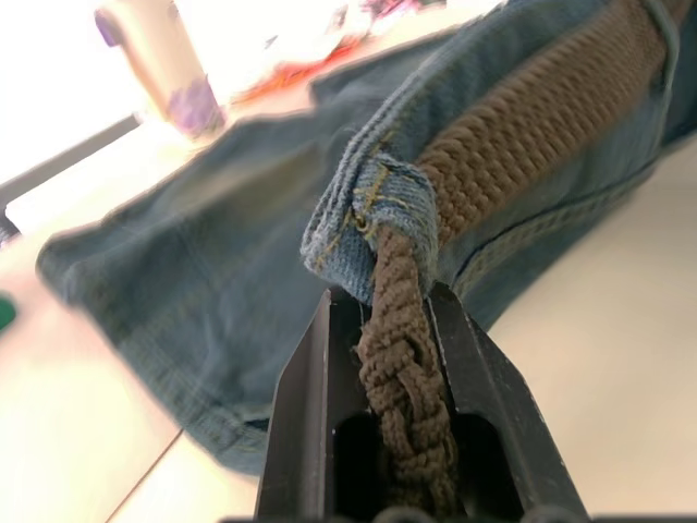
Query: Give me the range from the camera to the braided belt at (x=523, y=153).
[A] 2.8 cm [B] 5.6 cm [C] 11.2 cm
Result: [C]
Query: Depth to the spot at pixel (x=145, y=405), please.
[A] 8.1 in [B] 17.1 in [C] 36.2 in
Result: [A]
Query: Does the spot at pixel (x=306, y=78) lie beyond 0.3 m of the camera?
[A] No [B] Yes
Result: [B]
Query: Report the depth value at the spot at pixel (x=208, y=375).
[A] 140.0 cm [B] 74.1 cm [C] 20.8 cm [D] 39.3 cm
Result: [C]
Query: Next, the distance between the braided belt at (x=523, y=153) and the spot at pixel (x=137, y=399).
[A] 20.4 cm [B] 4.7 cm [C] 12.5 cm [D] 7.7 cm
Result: [A]
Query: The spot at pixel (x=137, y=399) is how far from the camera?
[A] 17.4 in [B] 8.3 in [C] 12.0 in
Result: [B]
